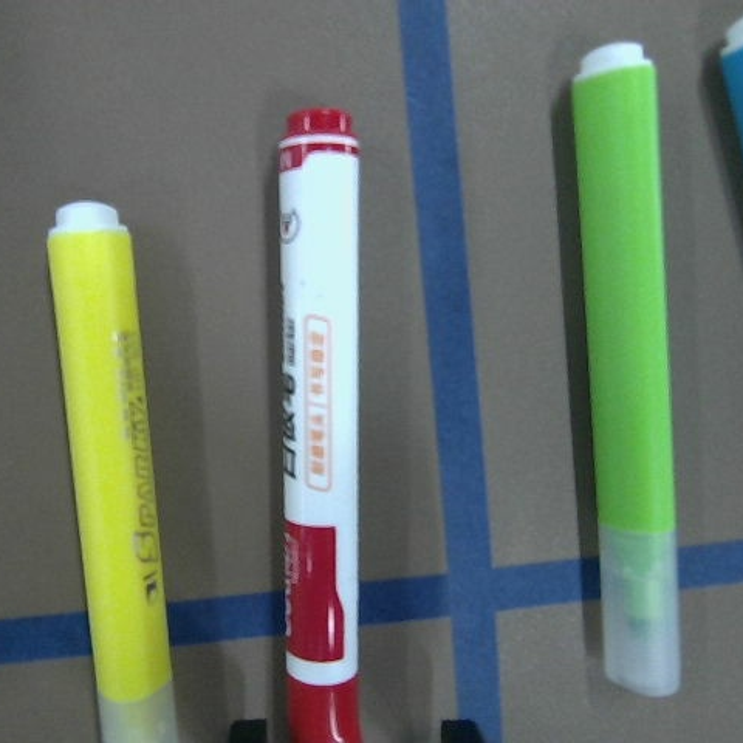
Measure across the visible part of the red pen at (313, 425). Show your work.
Actual size ≈ 1.5 cm
Edges: (283, 425), (357, 425)
Size in pixels = 357 - 283 = 74 px
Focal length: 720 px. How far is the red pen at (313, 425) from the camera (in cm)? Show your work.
Depth = focal length × actual size / size in pixels = 720 × 1.5 / 74 = 14.6 cm
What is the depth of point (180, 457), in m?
0.153
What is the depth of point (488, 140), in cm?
15.0
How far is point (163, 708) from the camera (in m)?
0.147
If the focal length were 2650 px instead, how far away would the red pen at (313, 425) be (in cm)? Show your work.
Depth = focal length × actual size / size in pixels = 2650 × 1.5 / 74 = 53.7 cm
